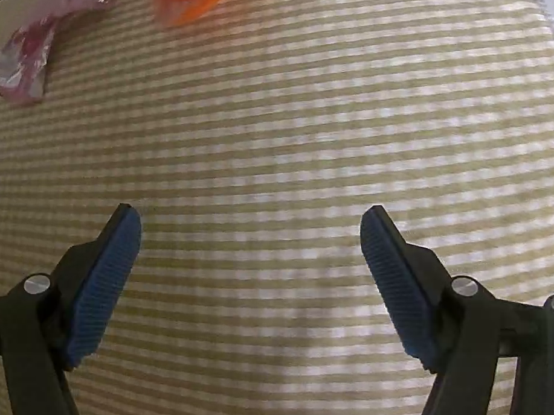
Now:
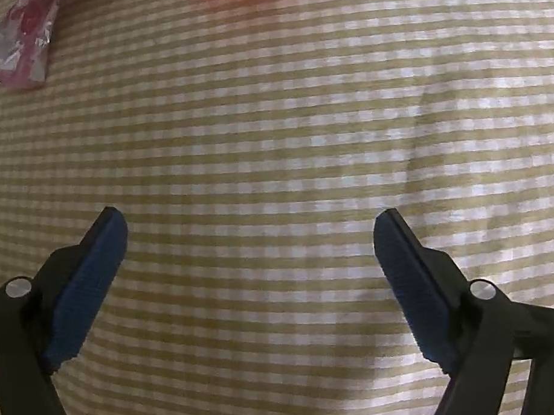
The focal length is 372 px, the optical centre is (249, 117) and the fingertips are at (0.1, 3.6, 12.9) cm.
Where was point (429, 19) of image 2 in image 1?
[362, 37]
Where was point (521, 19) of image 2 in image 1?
[451, 31]
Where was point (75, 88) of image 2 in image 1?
[68, 103]
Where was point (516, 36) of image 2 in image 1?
[445, 47]
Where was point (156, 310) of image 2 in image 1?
[144, 306]
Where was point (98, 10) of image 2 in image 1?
[88, 36]
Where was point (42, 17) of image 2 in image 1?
[40, 42]
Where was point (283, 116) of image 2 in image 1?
[233, 124]
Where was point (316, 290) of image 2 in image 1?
[279, 288]
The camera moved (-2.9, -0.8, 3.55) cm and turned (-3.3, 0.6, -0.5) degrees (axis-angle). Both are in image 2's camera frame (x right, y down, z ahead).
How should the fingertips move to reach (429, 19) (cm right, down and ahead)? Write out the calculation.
Match in image 1: (362, 37)
Lens distortion: too large to triangulate
Depth by eye ≈ 17.5 cm
Right of the camera ≈ 9.5 cm
Down from the camera ≈ -5.2 cm
From the fingertips = (right, down, depth) − fingertips = (9.5, -5.2, 17.5) − (0.1, 3.6, 12.9) = (9.4, -8.8, 4.6) cm
Would the fingertips close on that exact spot? no
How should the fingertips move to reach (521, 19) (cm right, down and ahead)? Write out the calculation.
Match in image 1: (451, 31)
Lens distortion: too large to triangulate
Depth by eye ≈ 15.9 cm
Right of the camera ≈ 14.9 cm
Down from the camera ≈ -5.4 cm
From the fingertips = (right, down, depth) − fingertips = (14.9, -5.4, 15.9) − (0.1, 3.6, 12.9) = (14.8, -9.0, 3.0) cm
Would the fingertips close on that exact spot? no
